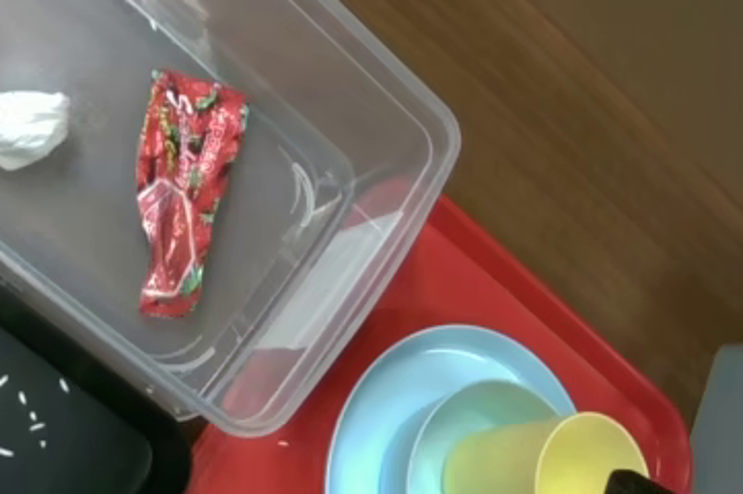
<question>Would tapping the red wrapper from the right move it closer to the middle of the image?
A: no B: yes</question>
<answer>A</answer>
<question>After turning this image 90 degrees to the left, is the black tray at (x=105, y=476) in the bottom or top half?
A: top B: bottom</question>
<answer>B</answer>
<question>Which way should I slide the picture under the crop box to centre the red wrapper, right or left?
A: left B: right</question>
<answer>B</answer>
